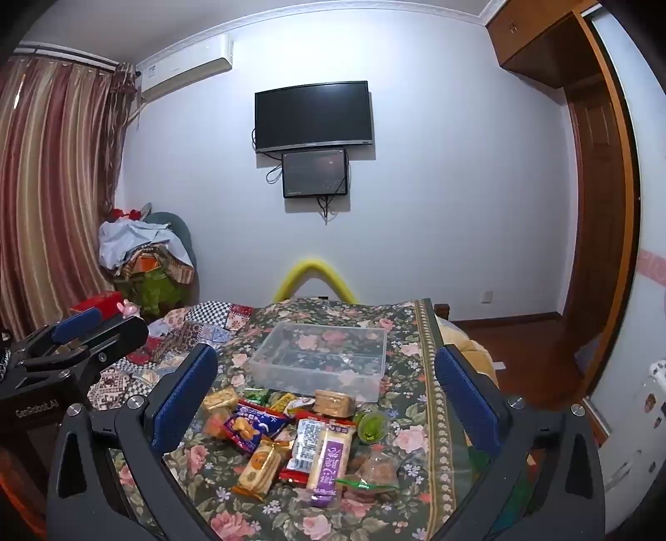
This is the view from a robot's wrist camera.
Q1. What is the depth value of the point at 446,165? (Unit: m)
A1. 1.384m.

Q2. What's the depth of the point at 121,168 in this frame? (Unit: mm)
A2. 1621mm.

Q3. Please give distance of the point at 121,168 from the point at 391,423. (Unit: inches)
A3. 103.0in.

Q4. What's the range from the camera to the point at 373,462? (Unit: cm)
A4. 25.3cm.

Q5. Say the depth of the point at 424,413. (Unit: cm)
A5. 37.6cm.

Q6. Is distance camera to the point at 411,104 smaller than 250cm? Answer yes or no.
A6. Yes.

